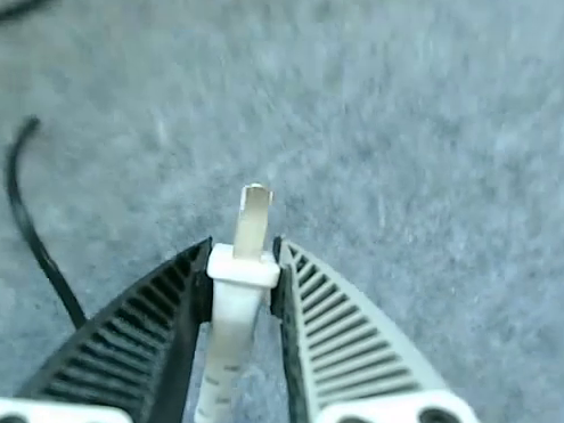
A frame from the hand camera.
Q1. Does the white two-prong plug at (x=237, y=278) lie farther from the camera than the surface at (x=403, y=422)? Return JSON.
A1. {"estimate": true}

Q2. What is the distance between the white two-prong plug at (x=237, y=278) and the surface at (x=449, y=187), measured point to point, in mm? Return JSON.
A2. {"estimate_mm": 113}

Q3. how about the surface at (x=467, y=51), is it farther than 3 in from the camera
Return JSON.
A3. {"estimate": true}

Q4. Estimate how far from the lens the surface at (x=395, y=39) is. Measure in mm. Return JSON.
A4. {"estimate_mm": 204}

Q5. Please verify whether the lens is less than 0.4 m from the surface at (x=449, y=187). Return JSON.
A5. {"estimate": true}

